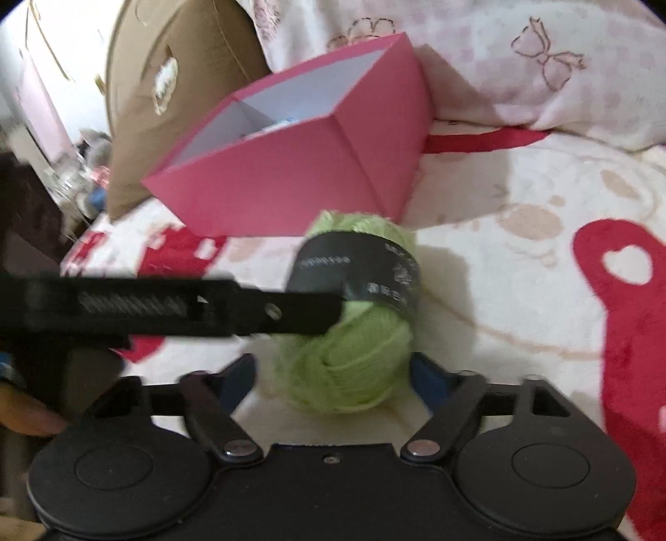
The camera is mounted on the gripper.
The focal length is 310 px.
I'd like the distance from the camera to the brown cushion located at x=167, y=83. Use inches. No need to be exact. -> 17 inches
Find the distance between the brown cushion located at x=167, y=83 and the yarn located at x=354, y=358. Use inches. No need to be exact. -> 25 inches
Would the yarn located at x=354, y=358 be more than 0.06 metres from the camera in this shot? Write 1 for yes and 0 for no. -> 1
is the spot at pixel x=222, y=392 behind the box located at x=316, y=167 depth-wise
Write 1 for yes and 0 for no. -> 0
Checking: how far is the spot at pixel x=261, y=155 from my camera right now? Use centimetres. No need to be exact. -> 20 centimetres
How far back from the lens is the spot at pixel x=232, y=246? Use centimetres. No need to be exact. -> 33 centimetres
